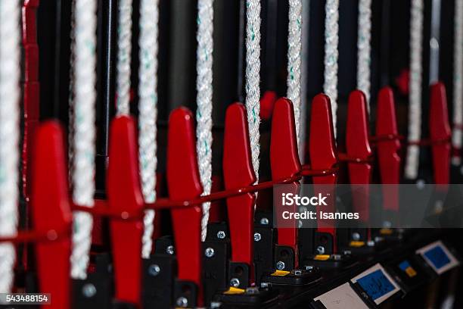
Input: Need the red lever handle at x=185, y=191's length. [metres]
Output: Maybe 0.209 m.
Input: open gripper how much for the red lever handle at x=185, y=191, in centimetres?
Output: The red lever handle at x=185, y=191: about 3.6 cm.
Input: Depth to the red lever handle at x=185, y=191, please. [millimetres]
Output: That's 1339 mm.
